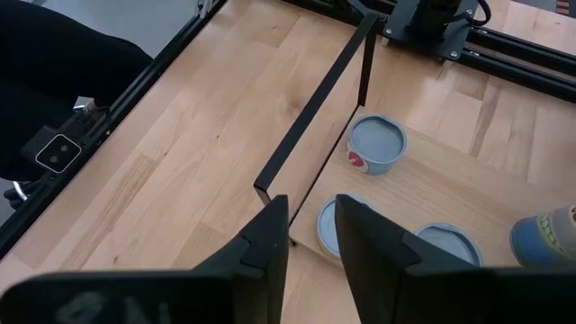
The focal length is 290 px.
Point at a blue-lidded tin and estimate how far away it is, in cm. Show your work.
Location: (376, 145)
Edge pixels: (353, 164), (395, 122)
Apparent span = √((395 - 353)² + (164 - 122)²) = 59 px
Real span ≈ 7.0 cm
Distance = focal length · real span / apparent span = 290 · 7.0 / 59 = 34.4 cm
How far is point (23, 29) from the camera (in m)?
0.625
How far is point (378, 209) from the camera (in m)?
0.326
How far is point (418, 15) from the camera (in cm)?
44.4
